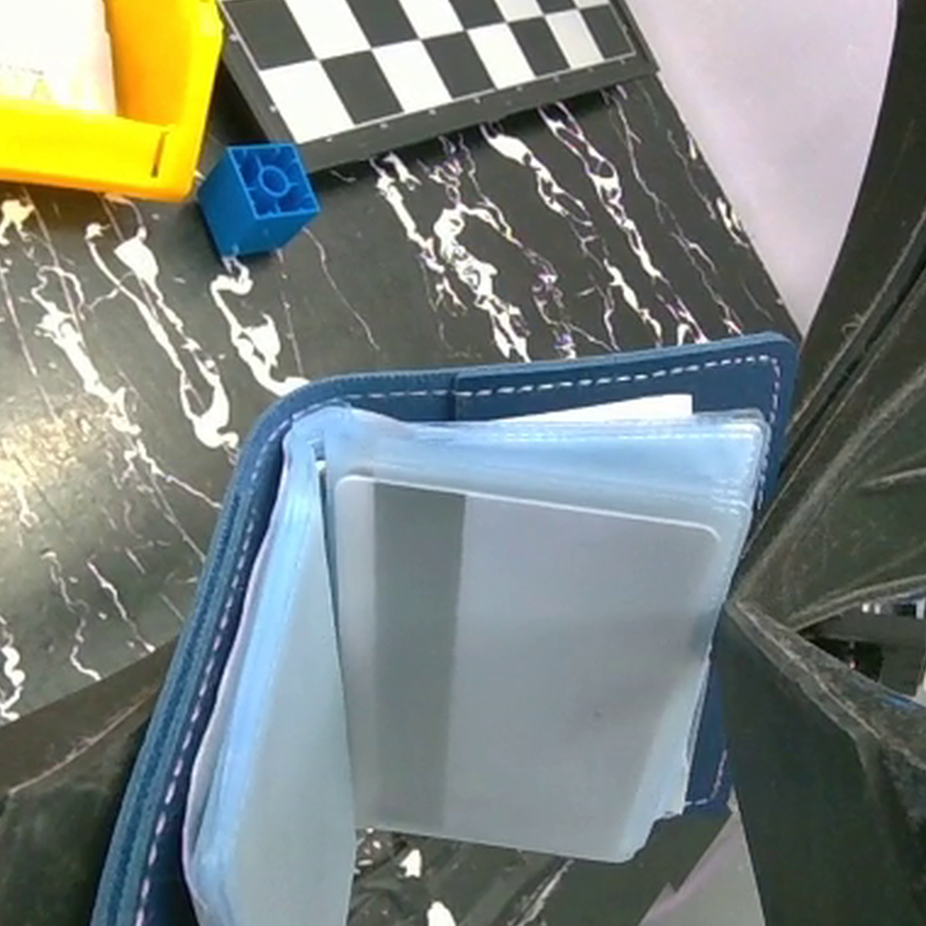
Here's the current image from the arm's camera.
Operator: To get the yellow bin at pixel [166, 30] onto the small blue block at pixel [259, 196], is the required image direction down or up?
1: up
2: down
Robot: 2
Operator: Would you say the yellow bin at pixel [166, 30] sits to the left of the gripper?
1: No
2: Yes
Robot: 2
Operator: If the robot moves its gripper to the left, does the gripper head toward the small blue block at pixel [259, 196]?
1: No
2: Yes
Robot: 2
